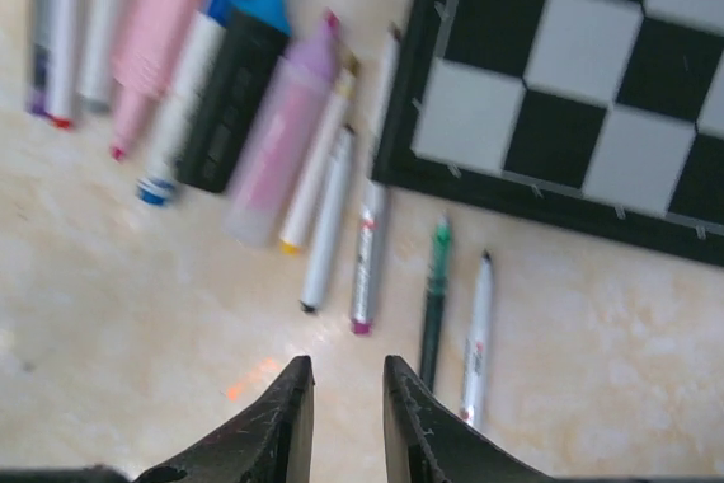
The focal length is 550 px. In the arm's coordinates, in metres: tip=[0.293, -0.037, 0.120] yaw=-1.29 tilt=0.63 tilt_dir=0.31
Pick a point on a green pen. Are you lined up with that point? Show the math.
Green pen: pixel (443, 234)
Going straight down, the gripper lands at: (358, 285)
Offset right in the image ≈ 0.038 m
Offset up in the image ≈ 0.023 m
Image right, in the arm's axes = (cos(yaw), sin(yaw)) = (cos(-1.29), sin(-1.29)) = (0.277, -0.961)
Image up, in the arm's axes = (-sin(yaw), cos(yaw)) = (0.961, 0.277)
Move = offset right * image right + offset up * image up = 0.038 * (0.277, -0.961) + 0.023 * (0.961, 0.277) = (0.033, -0.030) m
Goal = tip + move = (0.293, -0.037) + (0.033, -0.030) = (0.326, -0.067) m
Distance to move = sqrt(0.033^2 + (-0.030)^2) = 0.045 m
Lined up (within 0.02 m)? 0.045 >= 0.02, so no
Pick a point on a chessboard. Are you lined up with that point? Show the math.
Chessboard: pixel (664, 118)
Going straight down, the gripper lands at: (358, 285)
Offset right in the image ≈ 0.122 m
Offset up in the image ≈ 0.073 m
Image right, in the arm's axes = (cos(yaw), sin(yaw)) = (cos(-1.29), sin(-1.29)) = (0.277, -0.961)
Image up, in the arm's axes = (-sin(yaw), cos(yaw)) = (0.961, 0.277)
Move = offset right * image right + offset up * image up = 0.122 * (0.277, -0.961) + 0.073 * (0.961, 0.277) = (0.104, -0.097) m
Goal = tip + move = (0.293, -0.037) + (0.104, -0.097) = (0.397, -0.134) m
Distance to move = sqrt(0.104^2 + (-0.097)^2) = 0.142 m
Lined up (within 0.02 m)? 0.142 >= 0.02, so no
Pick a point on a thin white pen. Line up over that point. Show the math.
Thin white pen: pixel (338, 176)
Going straight down, the gripper lands at: (358, 285)
Offset right in the image ≈ -0.009 m
Offset up in the image ≈ 0.048 m
Image right, in the arm's axes = (cos(yaw), sin(yaw)) = (cos(-1.29), sin(-1.29)) = (0.277, -0.961)
Image up, in the arm's axes = (-sin(yaw), cos(yaw)) = (0.961, 0.277)
Move = offset right * image right + offset up * image up = -0.009 * (0.277, -0.961) + 0.048 * (0.961, 0.277) = (0.044, 0.022) m
Goal = tip + move = (0.293, -0.037) + (0.044, 0.022) = (0.337, -0.015) m
Distance to move = sqrt(0.044^2 + 0.022^2) = 0.049 m
Lined up before moving (within 0.02 m)? 0.049 >= 0.02, so no
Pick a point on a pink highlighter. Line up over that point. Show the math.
Pink highlighter: pixel (305, 74)
Going straight down, the gripper lands at: (358, 285)
Offset right in the image ≈ -0.022 m
Offset up in the image ≈ 0.090 m
Image right, in the arm's axes = (cos(yaw), sin(yaw)) = (cos(-1.29), sin(-1.29)) = (0.277, -0.961)
Image up, in the arm's axes = (-sin(yaw), cos(yaw)) = (0.961, 0.277)
Move = offset right * image right + offset up * image up = -0.022 * (0.277, -0.961) + 0.090 * (0.961, 0.277) = (0.080, 0.046) m
Goal = tip + move = (0.293, -0.037) + (0.080, 0.046) = (0.373, 0.009) m
Distance to move = sqrt(0.080^2 + 0.046^2) = 0.092 m
Lined up before moving (within 0.02 m)? 0.092 >= 0.02, so no
